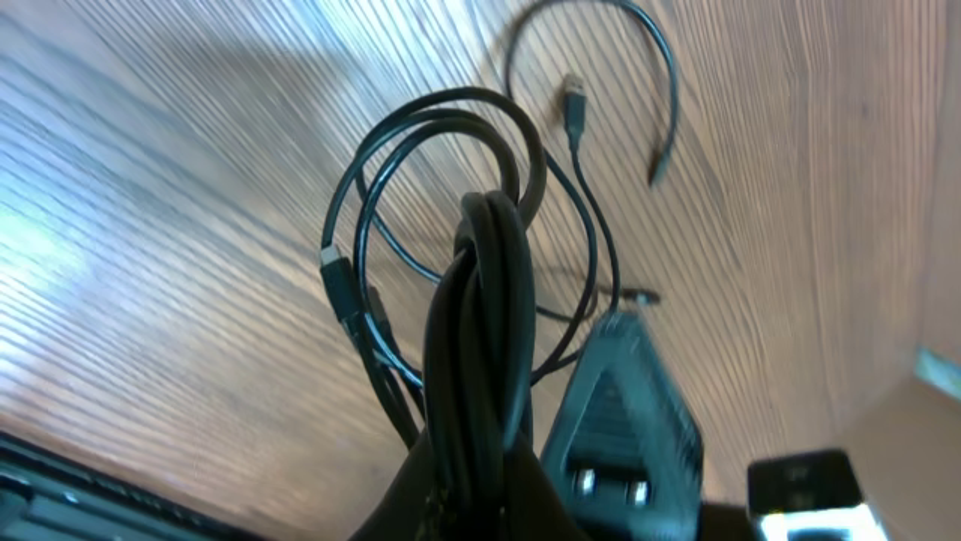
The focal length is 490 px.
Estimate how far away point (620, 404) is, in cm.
19.5
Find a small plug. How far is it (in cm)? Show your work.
Pixel: (575, 98)
Opposite edges: (575, 74), (575, 148)
Apparent size = 148 − 74 = 74 px
Actual size ≈ 4.8 cm
Distance = focal length × actual size ÷ apparent size = 490 × 4.8 ÷ 74 = 31.8 cm
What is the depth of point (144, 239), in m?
0.26
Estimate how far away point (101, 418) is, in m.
0.30
